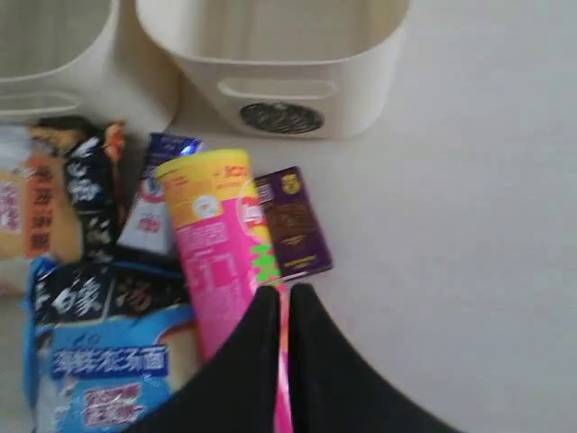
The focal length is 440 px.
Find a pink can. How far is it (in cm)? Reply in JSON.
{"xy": [217, 261], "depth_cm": 29.9}
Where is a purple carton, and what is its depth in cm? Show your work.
Location: (294, 221)
Edge pixels: (278, 170), (308, 275)
Apparent size = sqrt((308 - 278)^2 + (275 - 170)^2) = 109 px
Physical size: about 9.0 cm
Depth = focal length * physical size / apparent size = 440 * 9.0 / 109 = 36.3 cm
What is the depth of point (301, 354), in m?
0.084
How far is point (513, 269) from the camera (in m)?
0.352
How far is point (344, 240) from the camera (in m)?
0.378
